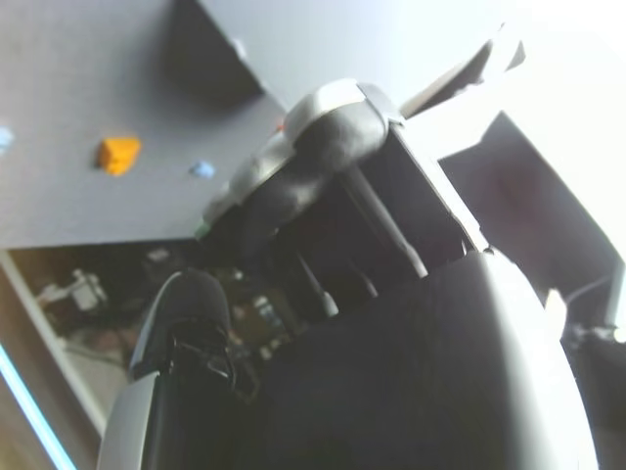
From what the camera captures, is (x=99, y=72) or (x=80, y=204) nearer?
(x=99, y=72)

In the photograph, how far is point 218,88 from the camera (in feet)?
1.116

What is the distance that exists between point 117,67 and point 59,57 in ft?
0.135

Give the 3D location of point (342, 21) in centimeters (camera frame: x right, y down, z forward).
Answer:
(0.5, -14.0, 19.6)

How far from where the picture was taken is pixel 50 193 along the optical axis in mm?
321

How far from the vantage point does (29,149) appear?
263 millimetres

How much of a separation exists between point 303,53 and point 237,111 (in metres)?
0.220

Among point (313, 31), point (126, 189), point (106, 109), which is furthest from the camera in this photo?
point (126, 189)

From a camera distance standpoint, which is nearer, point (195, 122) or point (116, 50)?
point (116, 50)

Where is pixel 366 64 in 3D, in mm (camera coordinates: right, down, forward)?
(19, -112, 194)

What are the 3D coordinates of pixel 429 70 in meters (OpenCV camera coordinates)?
(0.055, -0.104, 0.186)

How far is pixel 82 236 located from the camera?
0.419 metres

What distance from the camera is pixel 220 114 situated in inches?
14.87

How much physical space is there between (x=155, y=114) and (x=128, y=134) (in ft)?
0.110

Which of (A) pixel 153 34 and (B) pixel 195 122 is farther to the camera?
(B) pixel 195 122

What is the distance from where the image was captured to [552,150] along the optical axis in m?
0.471

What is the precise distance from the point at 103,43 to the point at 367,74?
19.5 centimetres

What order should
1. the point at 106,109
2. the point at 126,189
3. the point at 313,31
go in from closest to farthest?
1. the point at 313,31
2. the point at 106,109
3. the point at 126,189

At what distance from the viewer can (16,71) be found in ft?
0.678

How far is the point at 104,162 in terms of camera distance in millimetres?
321

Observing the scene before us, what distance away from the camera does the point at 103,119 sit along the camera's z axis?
0.285 meters

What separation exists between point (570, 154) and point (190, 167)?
1.755 feet

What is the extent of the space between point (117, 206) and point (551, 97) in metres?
0.592
